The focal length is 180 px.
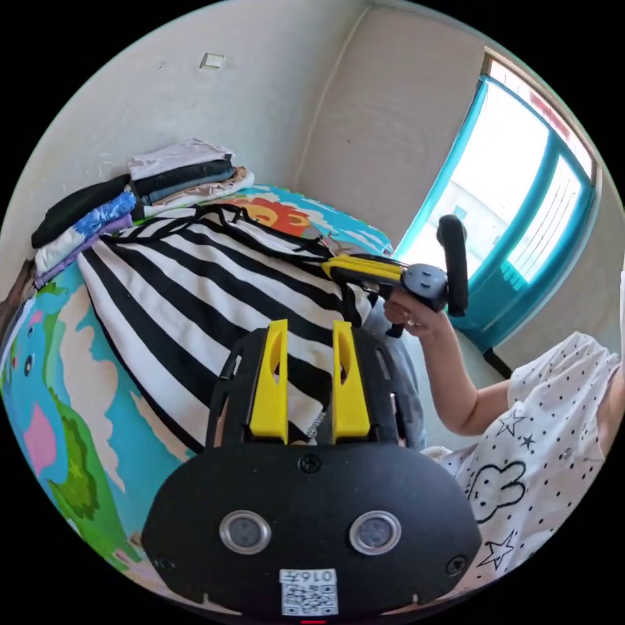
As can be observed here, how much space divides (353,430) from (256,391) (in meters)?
0.04

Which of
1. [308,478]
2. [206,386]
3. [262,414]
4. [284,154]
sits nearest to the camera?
[308,478]

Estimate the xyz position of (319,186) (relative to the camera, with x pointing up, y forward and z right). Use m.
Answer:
(1.344, 1.577, 0.050)

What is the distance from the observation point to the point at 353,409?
0.221 ft

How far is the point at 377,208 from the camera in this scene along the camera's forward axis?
4.825 ft

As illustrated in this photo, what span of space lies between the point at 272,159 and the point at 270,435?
178.0 cm

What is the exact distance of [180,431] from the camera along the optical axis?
0.533 feet

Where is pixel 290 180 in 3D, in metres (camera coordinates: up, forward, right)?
(1.382, 1.508, -0.242)

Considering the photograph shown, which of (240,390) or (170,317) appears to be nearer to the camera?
(240,390)

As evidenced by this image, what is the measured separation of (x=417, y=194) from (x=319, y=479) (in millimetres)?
1842

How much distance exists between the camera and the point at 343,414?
6.6cm

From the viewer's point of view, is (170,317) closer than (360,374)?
No

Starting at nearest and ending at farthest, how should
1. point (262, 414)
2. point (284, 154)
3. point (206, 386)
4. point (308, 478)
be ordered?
point (308, 478) < point (262, 414) < point (206, 386) < point (284, 154)

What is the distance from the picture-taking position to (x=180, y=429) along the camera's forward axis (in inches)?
6.46

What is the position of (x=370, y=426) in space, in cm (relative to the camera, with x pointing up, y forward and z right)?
(-4.2, 6.2, 2.2)

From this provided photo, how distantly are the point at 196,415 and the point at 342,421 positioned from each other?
0.698ft

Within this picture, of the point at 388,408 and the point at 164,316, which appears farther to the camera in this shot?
the point at 164,316

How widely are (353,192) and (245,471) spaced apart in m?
1.94

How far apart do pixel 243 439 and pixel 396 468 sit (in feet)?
0.17

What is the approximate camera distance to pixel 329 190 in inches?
61.75

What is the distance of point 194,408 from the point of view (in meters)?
0.19

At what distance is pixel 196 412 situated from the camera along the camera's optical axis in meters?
0.18

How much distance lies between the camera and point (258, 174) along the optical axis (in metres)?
1.16
